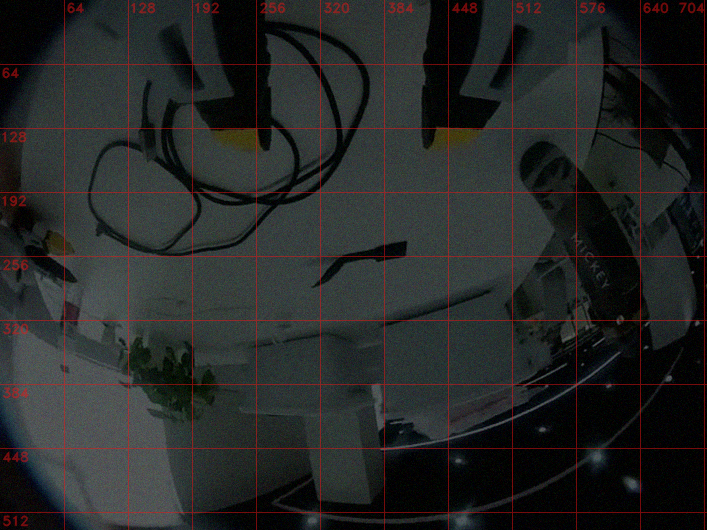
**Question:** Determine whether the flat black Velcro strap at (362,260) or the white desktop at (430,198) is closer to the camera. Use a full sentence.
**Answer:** Of the two, the flat black Velcro strap at (362,260) and the white desktop at (430,198), the one nearest the camera is the white desktop.

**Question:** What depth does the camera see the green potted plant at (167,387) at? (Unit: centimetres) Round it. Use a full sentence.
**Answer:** Measured from the camera, the green potted plant at (167,387) is 53 cm away.

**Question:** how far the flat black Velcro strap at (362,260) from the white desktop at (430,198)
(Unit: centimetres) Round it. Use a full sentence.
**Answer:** A straight line from the flat black Velcro strap at (362,260) to the white desktop at (430,198) would be 14 cm long.

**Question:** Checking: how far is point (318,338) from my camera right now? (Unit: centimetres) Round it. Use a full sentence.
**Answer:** The camera sees point (318,338) at a depth of 66 cm.

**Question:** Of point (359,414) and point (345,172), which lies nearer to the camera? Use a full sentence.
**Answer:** Point (359,414) and point (345,172) differ in depth, and the closer of them is point (345,172).

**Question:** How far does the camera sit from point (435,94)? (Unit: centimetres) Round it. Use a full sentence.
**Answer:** The camera is separated from point (435,94) by 6 cm.

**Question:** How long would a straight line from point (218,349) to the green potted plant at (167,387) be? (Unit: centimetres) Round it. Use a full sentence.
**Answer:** Taking depth into account, point (218,349) and the green potted plant at (167,387) are 28 cm apart.

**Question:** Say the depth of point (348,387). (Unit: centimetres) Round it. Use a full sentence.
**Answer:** In camera coordinates, point (348,387) has a depth of 60 cm.

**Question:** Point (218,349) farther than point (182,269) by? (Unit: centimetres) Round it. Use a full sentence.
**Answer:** Seen from the camera, point (218,349) lies further off than point (182,269) by about 48 cm.

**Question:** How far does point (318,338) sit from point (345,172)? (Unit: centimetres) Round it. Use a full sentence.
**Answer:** distance from point (345,172) to point (318,338) is roughly 56 cm

